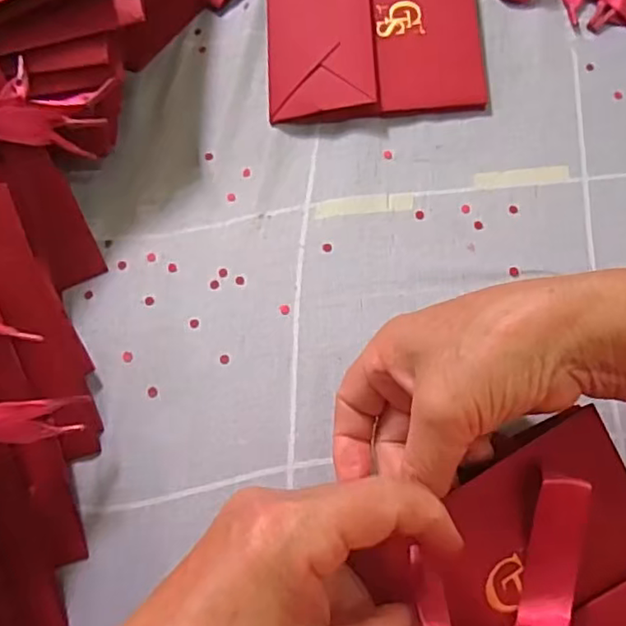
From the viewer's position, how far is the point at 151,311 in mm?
359

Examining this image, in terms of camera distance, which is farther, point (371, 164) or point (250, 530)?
point (371, 164)

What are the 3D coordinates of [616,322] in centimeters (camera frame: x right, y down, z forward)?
(11.0, 0.3, 21.0)

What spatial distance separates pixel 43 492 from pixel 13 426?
0.135 ft

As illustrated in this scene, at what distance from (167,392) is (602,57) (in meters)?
0.345

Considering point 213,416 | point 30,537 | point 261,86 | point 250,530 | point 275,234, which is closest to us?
point 250,530

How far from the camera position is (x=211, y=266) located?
36.4 centimetres

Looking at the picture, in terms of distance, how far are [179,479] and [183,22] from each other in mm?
324

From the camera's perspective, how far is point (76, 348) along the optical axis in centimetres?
33.5

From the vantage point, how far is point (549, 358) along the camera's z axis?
0.216 meters

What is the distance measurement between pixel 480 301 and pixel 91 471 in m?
0.217

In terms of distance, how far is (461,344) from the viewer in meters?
0.225

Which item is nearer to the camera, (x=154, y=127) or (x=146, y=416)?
(x=146, y=416)

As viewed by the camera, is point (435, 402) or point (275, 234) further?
point (275, 234)

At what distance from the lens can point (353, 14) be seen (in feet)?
1.318

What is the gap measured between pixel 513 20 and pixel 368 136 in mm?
139

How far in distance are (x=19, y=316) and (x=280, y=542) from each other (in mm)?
193

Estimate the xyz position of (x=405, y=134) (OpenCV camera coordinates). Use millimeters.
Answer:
(59, -114, 381)

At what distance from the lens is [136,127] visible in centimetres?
42.0

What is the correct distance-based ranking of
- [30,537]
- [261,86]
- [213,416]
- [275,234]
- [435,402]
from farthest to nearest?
[261,86] → [275,234] → [213,416] → [30,537] → [435,402]

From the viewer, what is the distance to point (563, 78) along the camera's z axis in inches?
14.99

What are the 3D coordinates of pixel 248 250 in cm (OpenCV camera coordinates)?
(-3.7, -3.7, 36.4)

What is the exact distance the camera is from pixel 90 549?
0.312m
